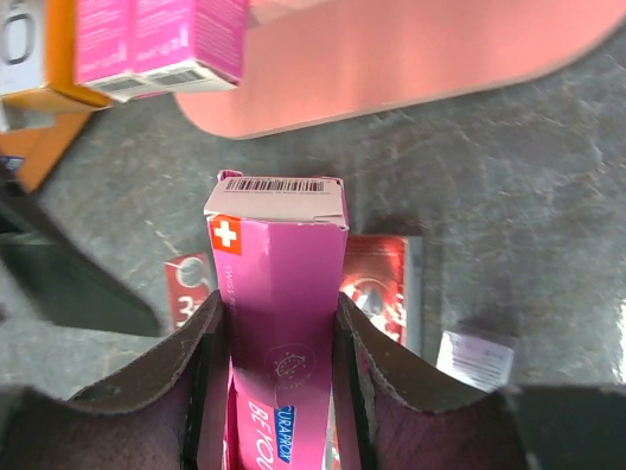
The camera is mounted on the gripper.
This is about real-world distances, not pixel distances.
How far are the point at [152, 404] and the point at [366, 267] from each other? 28.4 centimeters
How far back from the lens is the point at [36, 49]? Roughly 21.7 centimeters.
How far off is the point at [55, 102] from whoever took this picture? About 23.5 centimeters.
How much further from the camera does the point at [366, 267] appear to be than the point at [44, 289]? Looks like 15.4 centimeters.
